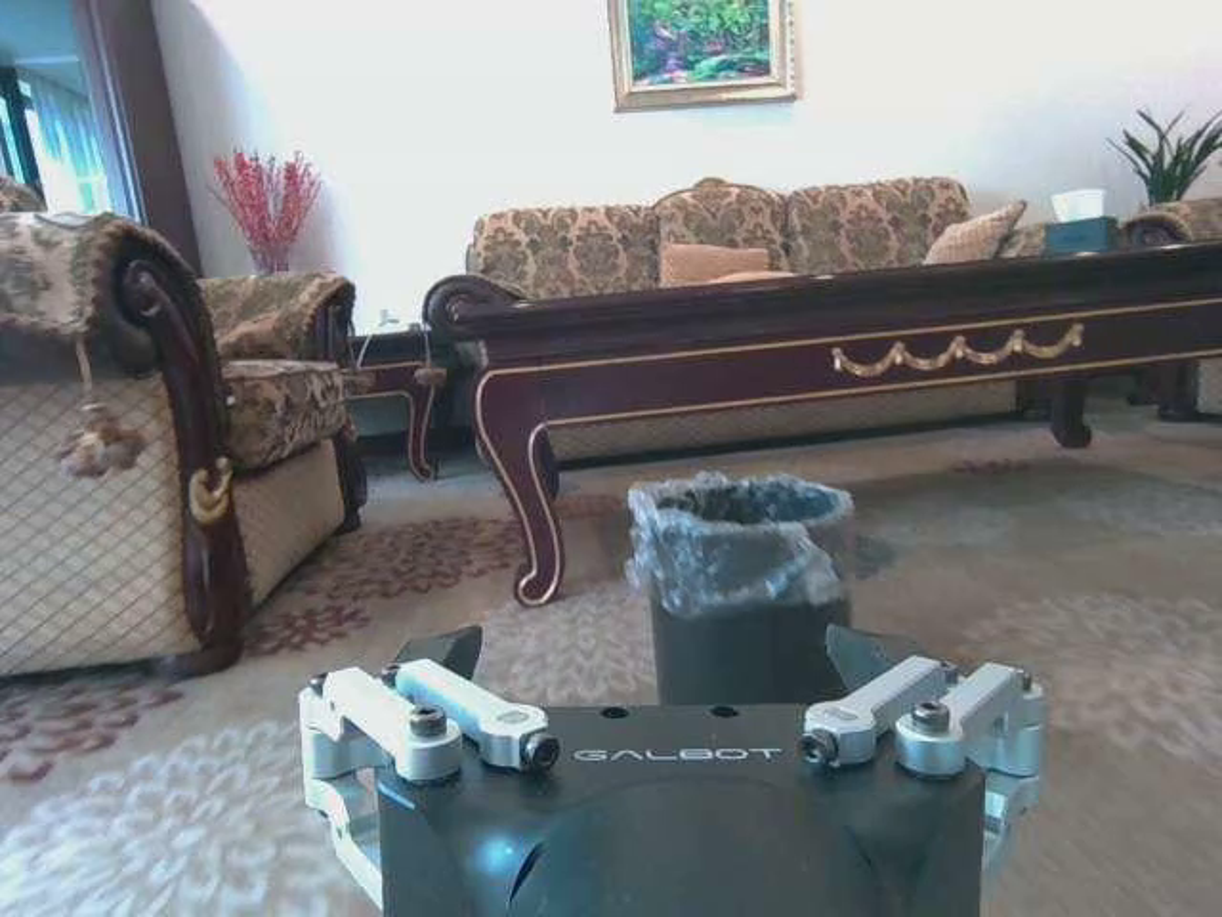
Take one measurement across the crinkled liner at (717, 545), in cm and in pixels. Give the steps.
Actual size ≈ 21.1 cm
Edges: (634, 545), (850, 545)
Apparent size = 850 - 634 = 216 px
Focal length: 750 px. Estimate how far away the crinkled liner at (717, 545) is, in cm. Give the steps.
Depth = focal length * actual size / apparent size = 750 * 21.1 / 216 = 73.3 cm
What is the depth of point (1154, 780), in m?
0.70
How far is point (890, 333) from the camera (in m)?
1.28
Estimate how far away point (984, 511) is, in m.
1.60
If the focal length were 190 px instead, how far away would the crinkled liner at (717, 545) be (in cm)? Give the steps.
Depth = focal length * actual size / apparent size = 190 * 21.1 / 216 = 18.6 cm
